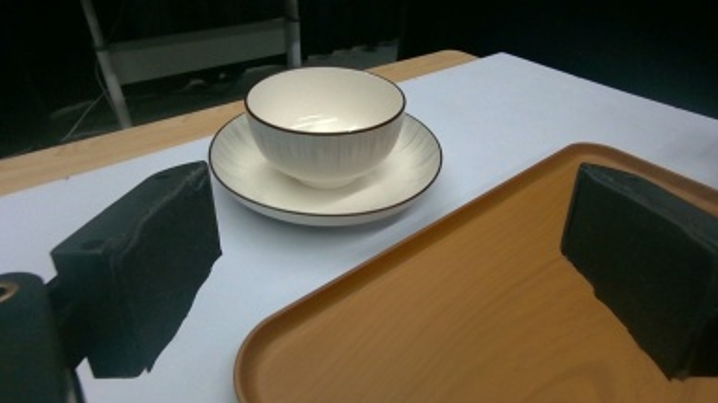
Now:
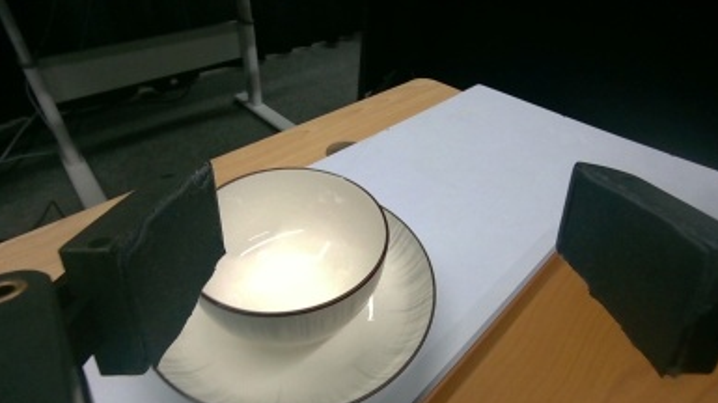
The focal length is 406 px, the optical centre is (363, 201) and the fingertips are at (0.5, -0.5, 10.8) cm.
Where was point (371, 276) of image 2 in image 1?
[389, 122]
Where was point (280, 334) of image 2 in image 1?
[318, 157]
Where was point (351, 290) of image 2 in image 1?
[371, 127]
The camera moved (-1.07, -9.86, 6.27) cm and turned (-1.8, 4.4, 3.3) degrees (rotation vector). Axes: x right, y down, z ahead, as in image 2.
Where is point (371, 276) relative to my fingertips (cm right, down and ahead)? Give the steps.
Same point in image 1: (389, 122)
Lens distortion: small
Without the rotation = (389, 122) rotated by (1.8, -4.4, -3.3) degrees = (353, 108)
Shift in y = 108 − 276 = -168 px
Pixels from centre = 108 − 201 = -93 px
Depth = (focal length × move down − pixels from centre × move ahead) / shift = (406 × (-9.86) − (-93) × 6.27) / (-168) = (-4003.16 − (-583.11)) / (-168) = -3420.05 / (-168) = 20.4 cm
Right of the camera = (x − centre x) × depth / focal length = (371 − 363) × 20.4 / 406 = 0.4 cm
Down from the camera = (y − centre y) × depth / focal length = (276 − 201) × 20.4 / 406 = 3.8 cm
Offset = (right, down, depth) − fingertips = (0.4, 3.8, 20.4) − (0.5, -0.5, 10.8) = (-0.1, 4.3, 9.6) cm
If I closed now, would that point be between the fingertips? no
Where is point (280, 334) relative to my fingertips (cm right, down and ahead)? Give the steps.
Same point in image 1: (318, 157)
Lens distortion: small
Without the rotation = (318, 157) rotated by (1.8, -4.4, -3.3) degrees = (283, 147)
Shift in y = 147 − 334 = -187 px
Pixels from centre = 147 − 201 = -54 px
Depth = (focal length × move down − pixels from centre × move ahead) / shift = (406 × (-9.86) − (-54) × 6.27) / (-187) = (-4003.16 − (-338.58)) / (-187) = -3664.58 / (-187) = 19.6 cm
Right of the camera = (x − centre x) × depth / focal length = (280 − 363) × 19.6 / 406 = -4.0 cm
Down from the camera = (y − centre y) × depth / focal length = (334 − 201) × 19.6 / 406 = 6.4 cm
Offset = (right, down, depth) − fingertips = (-4.0, 6.4, 19.6) − (0.5, -0.5, 10.8) = (-4.5, 6.9, 8.8) cm
If I closed now, would that point be between the fingertips? no
